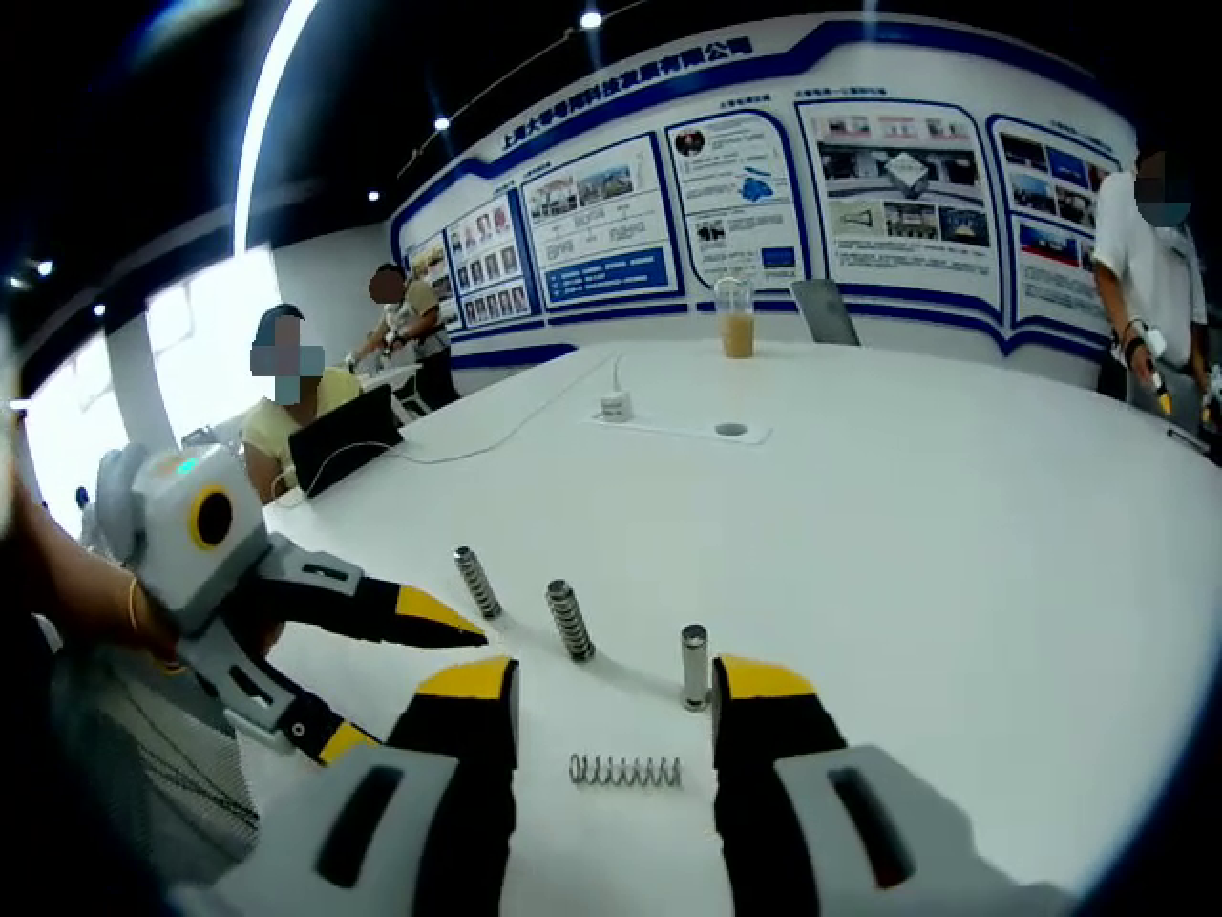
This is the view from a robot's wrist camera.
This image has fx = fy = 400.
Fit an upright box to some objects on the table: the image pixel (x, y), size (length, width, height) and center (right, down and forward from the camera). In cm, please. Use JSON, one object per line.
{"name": "silver metal cylinder", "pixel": [564, 606], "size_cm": [1.6, 0.7, 5.7], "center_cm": [-2.2, 9.4, 21.0]}

